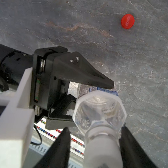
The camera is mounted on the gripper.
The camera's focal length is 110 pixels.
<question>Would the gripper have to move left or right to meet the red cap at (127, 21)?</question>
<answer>right</answer>
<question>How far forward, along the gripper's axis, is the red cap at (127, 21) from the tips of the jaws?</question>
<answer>8.1 in</answer>
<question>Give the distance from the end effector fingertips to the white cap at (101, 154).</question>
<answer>0.9 in</answer>
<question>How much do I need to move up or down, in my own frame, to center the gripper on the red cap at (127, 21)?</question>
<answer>3.0 in up</answer>
